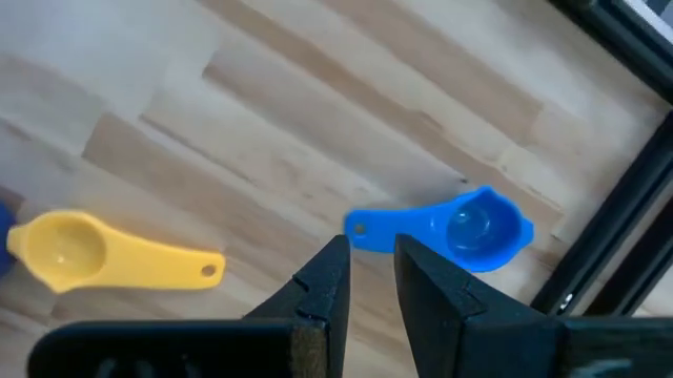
**Question:** If I put my fingers on the left side of the small yellow plastic measuring cup seen at (x=78, y=253), from the camera's view, are they between the small yellow plastic measuring cup seen at (x=78, y=253) and the blue cup seen at (x=475, y=229)?
**Answer:** No.

**Question:** Scanning this image left to right, as in English, would you reach the small yellow plastic measuring cup seen at (x=78, y=253) before or after the centre?
**Answer:** Before.

